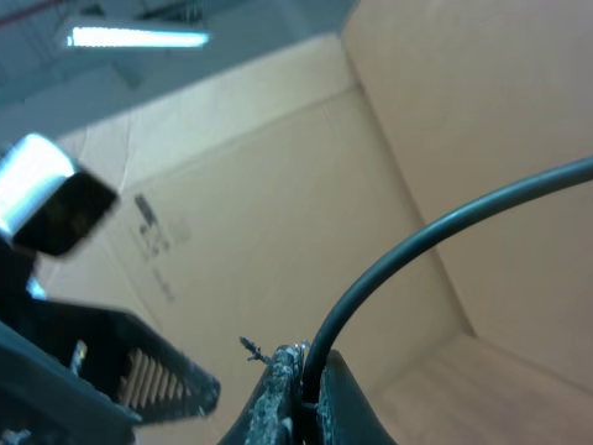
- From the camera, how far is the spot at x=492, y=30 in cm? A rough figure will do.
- 47 centimeters.
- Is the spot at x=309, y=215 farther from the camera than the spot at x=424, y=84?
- Yep.
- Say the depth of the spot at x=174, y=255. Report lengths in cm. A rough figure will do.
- 82 centimeters.
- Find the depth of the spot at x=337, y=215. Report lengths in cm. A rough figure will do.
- 89 centimeters.
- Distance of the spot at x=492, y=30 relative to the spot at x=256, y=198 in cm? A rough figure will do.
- 53 centimeters.
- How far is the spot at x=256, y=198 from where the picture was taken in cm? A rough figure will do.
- 85 centimeters.
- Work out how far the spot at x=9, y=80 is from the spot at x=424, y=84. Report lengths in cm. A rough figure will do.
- 296 centimeters.
